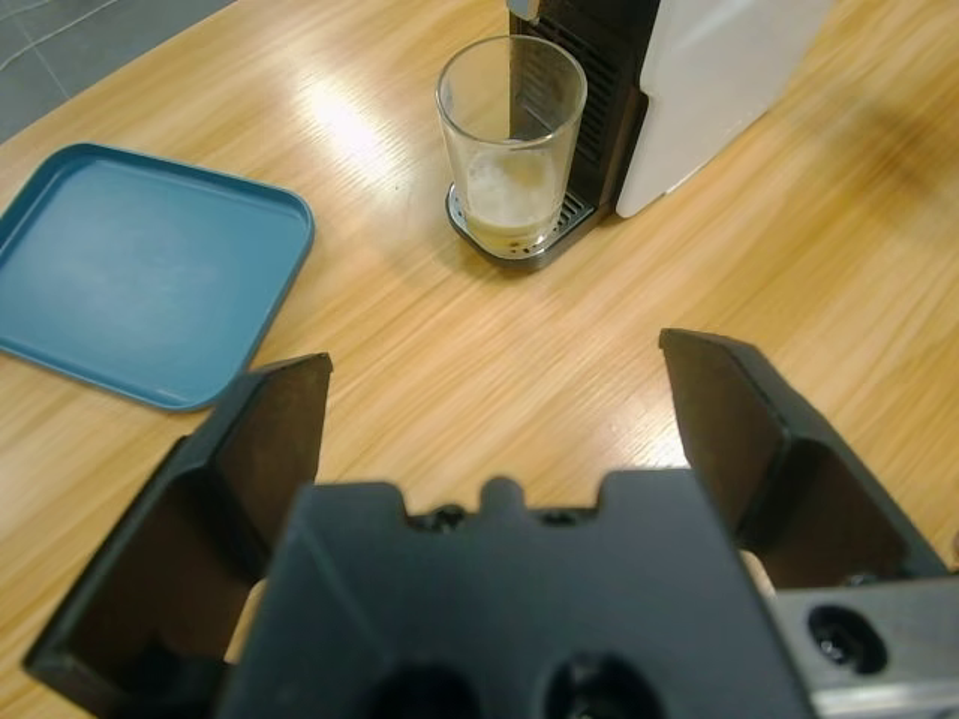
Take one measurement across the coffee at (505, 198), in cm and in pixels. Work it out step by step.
Real span ~ 5.5 cm
Endpoints: (465, 198), (561, 198)
Apparent span = 561 - 465 = 96 px
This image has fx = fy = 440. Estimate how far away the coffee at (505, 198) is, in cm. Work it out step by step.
Distance = focal length * real span / apparent span = 440 * 5.5 / 96 = 25.2 cm
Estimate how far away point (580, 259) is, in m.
0.303
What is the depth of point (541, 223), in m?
0.265
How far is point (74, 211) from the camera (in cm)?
32.5
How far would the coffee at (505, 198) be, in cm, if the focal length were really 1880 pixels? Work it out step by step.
Distance = focal length * real span / apparent span = 1880 * 5.5 / 96 = 107.7 cm
